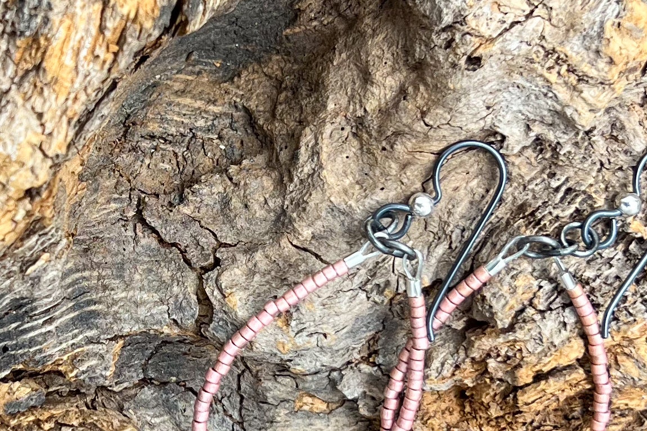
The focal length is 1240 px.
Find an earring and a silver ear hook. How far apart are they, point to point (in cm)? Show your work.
Earring: at (598, 357), depth ≈ 12.8 cm
Silver ear hook: at (478, 224), depth ≈ 12.5 cm
Gap across the image ≈ 1.8 cm
Depth gap = 12.8 - 12.5 = 0.3 cm
Straight-line distance = sqrt(gap across the image^2 + depth gap^2) = sqrt(1.8^2 + 0.3^2) = 1.8 cm
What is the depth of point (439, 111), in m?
0.116
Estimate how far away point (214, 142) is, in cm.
12.7
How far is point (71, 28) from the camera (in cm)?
9.7
